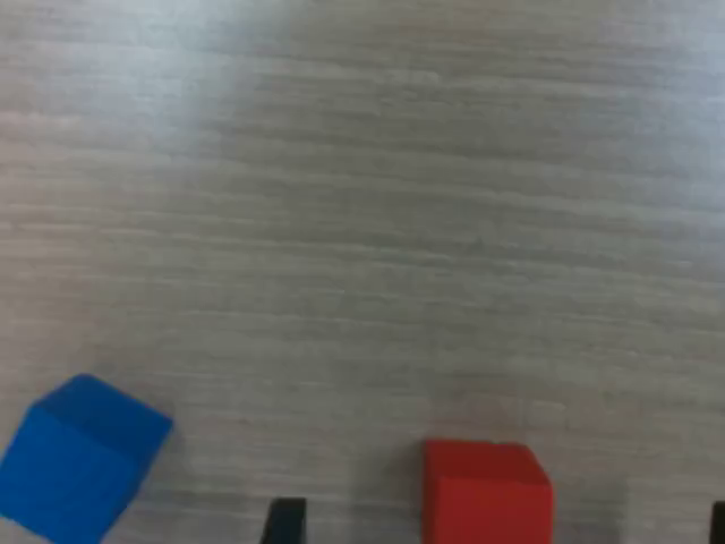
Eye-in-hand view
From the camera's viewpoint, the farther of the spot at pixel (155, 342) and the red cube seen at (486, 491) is the spot at pixel (155, 342).
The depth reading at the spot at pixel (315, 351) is 16.8 cm.
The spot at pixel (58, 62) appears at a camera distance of 16.1 cm.
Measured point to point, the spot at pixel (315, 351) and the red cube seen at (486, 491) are 5.1 cm apart.
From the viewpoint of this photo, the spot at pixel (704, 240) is 16.5 cm away.
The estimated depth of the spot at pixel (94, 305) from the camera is 16.7 cm.
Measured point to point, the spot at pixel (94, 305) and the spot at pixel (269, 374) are 4.5 cm apart.
